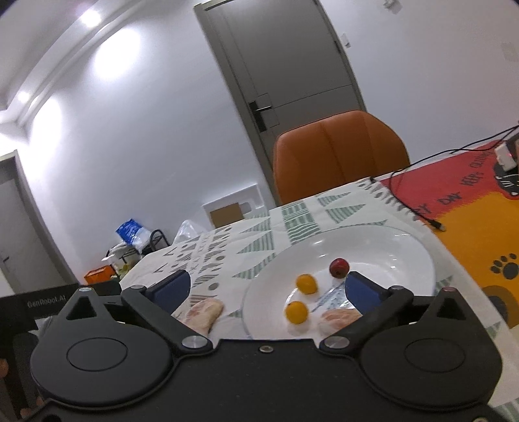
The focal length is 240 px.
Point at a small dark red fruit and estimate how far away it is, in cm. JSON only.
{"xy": [339, 267], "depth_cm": 26.8}
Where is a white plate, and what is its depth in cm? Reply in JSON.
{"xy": [388, 255], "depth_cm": 25.2}
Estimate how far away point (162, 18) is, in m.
1.30
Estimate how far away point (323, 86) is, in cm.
149.9
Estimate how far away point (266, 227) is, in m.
0.50
